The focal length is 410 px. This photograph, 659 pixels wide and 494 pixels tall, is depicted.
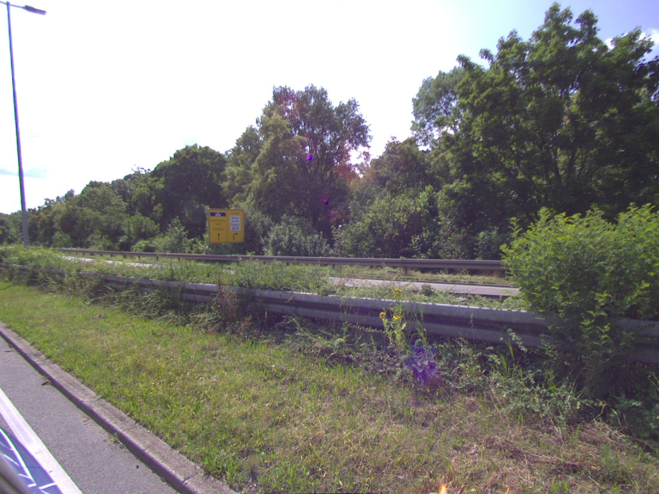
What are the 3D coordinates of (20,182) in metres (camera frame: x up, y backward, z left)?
(2.36, -15.63, 11.52)

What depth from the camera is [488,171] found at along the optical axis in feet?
55.1

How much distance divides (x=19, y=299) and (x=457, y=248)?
16.3 metres

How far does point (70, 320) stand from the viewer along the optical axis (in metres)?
7.69

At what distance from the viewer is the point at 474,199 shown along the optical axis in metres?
17.4

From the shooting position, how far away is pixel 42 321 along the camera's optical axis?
7.71m

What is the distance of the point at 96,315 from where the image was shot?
26.0 feet

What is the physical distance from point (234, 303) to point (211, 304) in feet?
1.25

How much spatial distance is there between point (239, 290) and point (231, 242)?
924 inches

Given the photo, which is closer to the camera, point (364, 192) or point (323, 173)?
point (323, 173)

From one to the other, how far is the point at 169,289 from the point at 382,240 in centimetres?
1661

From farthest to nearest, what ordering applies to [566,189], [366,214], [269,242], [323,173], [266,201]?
1. [323,173]
2. [266,201]
3. [269,242]
4. [366,214]
5. [566,189]

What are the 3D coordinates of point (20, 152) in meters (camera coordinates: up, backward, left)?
(3.44, -15.69, 11.56)

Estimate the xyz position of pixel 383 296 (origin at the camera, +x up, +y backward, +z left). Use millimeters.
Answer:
(-494, -4229, -559)

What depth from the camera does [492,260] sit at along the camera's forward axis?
1549 cm

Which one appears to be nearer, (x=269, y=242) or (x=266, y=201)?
(x=269, y=242)

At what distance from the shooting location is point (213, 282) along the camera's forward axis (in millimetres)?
6416

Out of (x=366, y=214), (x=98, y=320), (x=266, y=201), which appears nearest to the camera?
(x=98, y=320)

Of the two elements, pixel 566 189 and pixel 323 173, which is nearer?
pixel 566 189

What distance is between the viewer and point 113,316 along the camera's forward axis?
25.1ft

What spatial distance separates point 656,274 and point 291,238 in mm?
24376

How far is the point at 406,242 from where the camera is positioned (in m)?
22.0

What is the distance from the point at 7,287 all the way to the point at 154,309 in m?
9.76
